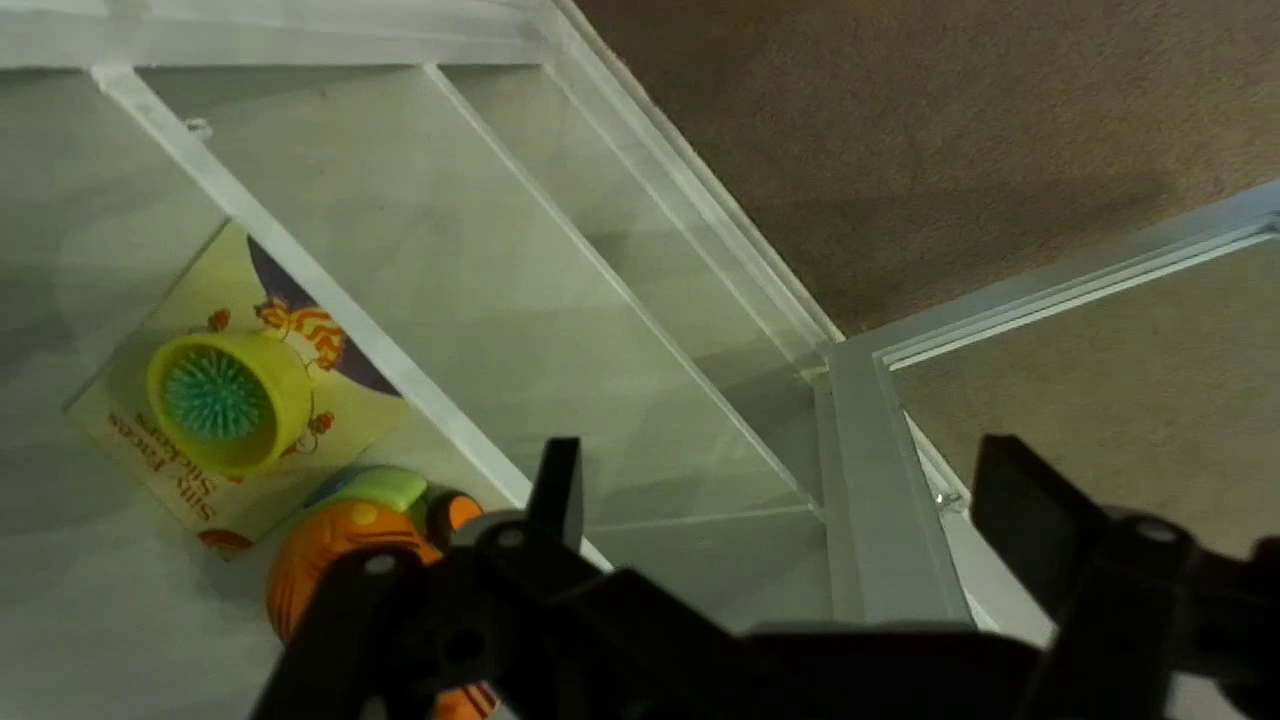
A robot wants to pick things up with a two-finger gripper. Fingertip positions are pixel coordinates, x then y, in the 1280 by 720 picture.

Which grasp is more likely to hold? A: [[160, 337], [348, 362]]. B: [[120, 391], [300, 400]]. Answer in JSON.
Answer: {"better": "A", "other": "finger_hits_object"}

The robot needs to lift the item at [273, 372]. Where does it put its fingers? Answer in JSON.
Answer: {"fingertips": [[194, 300], [317, 460]]}

